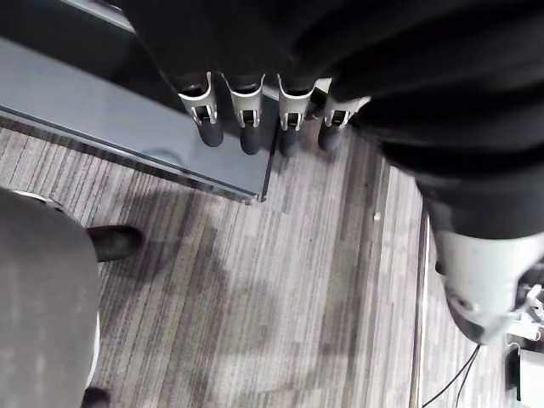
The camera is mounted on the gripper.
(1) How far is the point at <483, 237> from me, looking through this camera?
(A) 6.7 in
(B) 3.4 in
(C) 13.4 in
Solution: B
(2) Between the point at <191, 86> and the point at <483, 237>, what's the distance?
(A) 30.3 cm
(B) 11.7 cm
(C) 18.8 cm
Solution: B
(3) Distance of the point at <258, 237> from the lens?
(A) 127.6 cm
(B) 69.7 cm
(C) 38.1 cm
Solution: B
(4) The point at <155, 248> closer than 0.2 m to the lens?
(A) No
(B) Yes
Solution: A
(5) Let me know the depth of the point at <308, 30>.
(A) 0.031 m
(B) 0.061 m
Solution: B
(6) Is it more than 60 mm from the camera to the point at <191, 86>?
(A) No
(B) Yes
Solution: B
